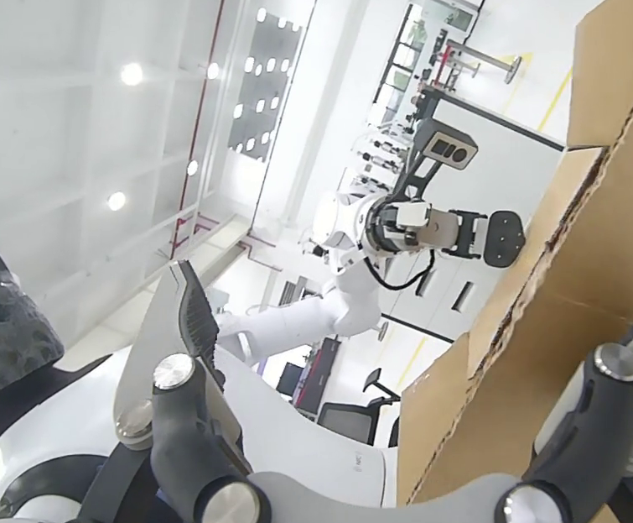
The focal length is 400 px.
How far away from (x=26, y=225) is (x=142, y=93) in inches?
75.62

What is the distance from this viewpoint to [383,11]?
5.176m

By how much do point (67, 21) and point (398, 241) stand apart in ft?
16.518

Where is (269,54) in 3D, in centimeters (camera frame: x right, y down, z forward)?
(-71.0, -301.1, 603.1)

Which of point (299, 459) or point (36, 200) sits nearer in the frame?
point (299, 459)

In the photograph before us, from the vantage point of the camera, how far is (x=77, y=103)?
183.86 inches

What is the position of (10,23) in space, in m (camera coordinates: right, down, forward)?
(-2.692, -2.071, 3.794)

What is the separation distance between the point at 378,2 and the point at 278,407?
591.6cm

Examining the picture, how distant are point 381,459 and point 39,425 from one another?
1.310ft

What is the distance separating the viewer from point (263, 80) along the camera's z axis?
20.356 ft

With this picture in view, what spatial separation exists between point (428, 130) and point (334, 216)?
163 millimetres

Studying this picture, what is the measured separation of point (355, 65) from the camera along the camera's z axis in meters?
5.593

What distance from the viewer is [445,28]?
15.861ft

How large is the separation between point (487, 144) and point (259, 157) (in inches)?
238.50

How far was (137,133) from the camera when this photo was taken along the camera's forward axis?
18.171 ft

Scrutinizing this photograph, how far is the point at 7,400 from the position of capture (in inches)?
22.76

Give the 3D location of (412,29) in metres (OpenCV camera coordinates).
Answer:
(1.258, -3.043, 5.047)

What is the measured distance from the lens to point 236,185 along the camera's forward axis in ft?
23.356

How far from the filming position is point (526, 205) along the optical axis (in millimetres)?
1052
